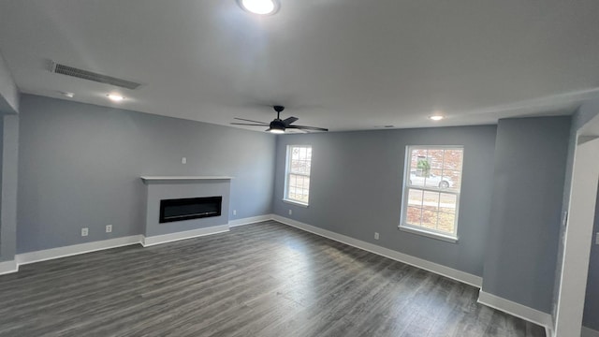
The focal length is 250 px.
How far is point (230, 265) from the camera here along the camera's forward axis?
4.01m

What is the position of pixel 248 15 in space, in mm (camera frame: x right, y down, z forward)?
(-253, -760, 1246)

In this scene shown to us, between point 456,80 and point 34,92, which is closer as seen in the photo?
point 456,80

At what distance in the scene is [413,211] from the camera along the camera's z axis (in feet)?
15.1

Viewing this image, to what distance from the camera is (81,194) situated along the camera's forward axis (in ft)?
13.4

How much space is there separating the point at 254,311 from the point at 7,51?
316cm

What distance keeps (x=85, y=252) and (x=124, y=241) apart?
0.54 meters

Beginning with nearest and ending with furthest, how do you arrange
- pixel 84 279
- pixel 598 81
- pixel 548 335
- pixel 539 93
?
pixel 598 81
pixel 539 93
pixel 548 335
pixel 84 279

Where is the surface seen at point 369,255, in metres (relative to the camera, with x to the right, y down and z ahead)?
(1.35, 1.67, 4.85)

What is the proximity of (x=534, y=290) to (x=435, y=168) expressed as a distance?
2.06m

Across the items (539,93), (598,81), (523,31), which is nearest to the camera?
(523,31)

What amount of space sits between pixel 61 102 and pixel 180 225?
2.75 m

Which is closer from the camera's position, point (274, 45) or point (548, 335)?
point (274, 45)

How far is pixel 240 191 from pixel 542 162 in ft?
18.0

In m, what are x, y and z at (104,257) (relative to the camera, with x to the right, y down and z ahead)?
(-3.10, 1.42, 3.99)

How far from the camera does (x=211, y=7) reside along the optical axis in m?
1.19

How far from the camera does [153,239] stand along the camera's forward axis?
468 cm

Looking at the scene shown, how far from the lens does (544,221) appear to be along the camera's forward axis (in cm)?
301

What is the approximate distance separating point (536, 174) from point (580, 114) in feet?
2.91

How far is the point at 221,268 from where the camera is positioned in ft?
12.8

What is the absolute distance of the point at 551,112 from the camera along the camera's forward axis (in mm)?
2830

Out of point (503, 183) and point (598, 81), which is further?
point (503, 183)

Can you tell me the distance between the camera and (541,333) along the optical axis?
9.27 feet
